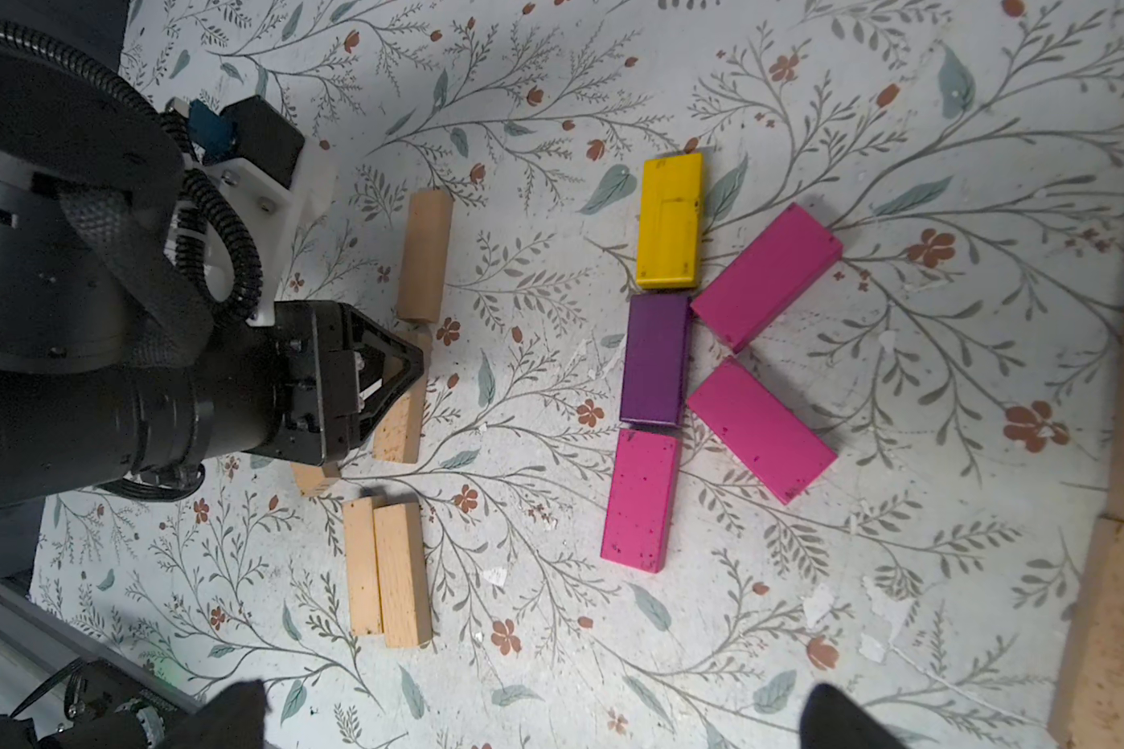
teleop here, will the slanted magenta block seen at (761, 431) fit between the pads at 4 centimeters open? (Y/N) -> Y
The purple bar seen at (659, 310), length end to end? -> 6.0 centimeters
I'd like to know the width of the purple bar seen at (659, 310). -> 2.9 centimeters
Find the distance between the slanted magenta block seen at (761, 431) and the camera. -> 23.7 centimeters
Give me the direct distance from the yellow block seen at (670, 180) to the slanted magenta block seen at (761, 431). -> 12.2 centimeters
